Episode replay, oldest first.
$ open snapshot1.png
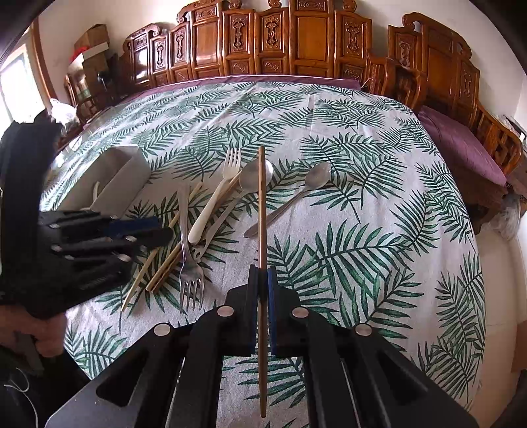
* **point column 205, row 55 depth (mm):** 1022
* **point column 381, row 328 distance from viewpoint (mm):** 145
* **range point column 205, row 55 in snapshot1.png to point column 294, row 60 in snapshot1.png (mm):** 626
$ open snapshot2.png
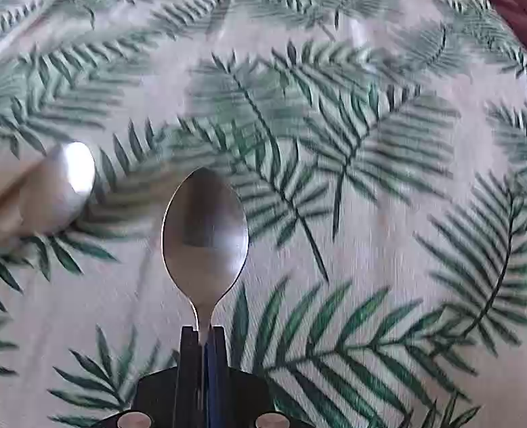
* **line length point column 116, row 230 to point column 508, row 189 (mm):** 222
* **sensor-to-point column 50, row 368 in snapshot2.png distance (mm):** 146
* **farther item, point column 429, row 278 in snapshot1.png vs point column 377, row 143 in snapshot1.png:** point column 377, row 143 in snapshot1.png
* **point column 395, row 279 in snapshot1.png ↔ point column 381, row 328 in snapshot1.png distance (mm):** 53
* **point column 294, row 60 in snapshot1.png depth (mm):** 923
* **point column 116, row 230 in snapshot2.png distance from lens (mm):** 190
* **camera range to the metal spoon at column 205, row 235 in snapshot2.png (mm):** 140
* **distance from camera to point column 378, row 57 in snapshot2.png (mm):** 297
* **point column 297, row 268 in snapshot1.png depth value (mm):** 191
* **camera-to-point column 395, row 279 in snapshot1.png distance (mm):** 170
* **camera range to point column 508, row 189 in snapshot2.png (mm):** 221
